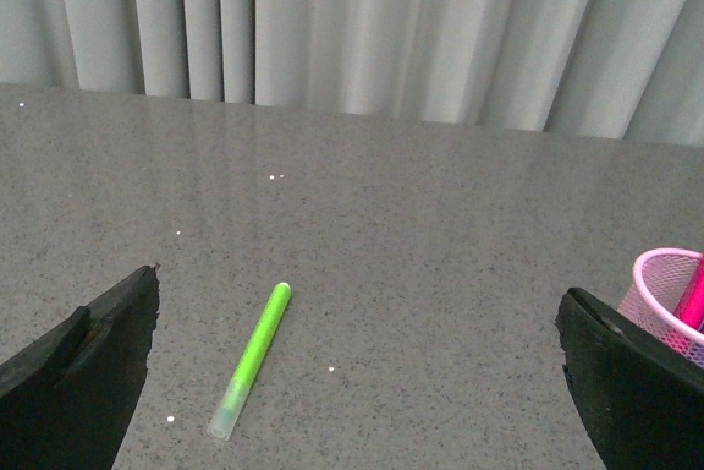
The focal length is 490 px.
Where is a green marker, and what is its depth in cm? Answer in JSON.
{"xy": [246, 371], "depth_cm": 34.0}
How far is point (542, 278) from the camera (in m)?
0.443
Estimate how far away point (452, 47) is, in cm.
65.8
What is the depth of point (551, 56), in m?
0.646
